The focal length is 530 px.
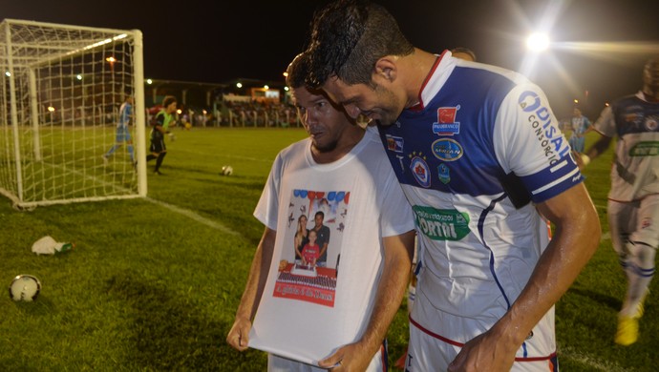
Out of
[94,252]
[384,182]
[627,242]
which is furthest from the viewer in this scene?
[94,252]

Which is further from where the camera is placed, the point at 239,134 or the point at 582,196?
the point at 239,134

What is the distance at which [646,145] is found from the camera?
4891 mm

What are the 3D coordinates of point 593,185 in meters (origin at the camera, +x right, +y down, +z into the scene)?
(7.01, -0.01, 13.95)

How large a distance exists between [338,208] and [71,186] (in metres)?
12.5

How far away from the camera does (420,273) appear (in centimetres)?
214

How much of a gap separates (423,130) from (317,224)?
2.08 ft

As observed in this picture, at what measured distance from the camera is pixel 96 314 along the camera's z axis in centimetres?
496

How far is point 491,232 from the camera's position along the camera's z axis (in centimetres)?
175

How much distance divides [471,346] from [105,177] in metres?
14.4

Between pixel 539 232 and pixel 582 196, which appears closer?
pixel 582 196

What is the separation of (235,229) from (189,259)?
1603mm

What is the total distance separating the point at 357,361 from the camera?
1.93 m

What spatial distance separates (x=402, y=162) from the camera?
1.91m

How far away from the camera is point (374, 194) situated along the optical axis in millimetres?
2096

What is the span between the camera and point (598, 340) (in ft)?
14.5

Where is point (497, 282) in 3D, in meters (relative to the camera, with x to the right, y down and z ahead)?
(0.57, 0.33, 1.78)

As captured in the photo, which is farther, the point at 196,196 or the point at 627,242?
the point at 196,196

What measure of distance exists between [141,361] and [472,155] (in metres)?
3.48

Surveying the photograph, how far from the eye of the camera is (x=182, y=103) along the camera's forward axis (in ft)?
229

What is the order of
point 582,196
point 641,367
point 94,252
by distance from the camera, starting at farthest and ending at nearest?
point 94,252, point 641,367, point 582,196

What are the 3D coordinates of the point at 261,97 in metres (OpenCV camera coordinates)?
(-10.35, -13.39, 79.69)

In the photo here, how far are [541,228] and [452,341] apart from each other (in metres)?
0.51
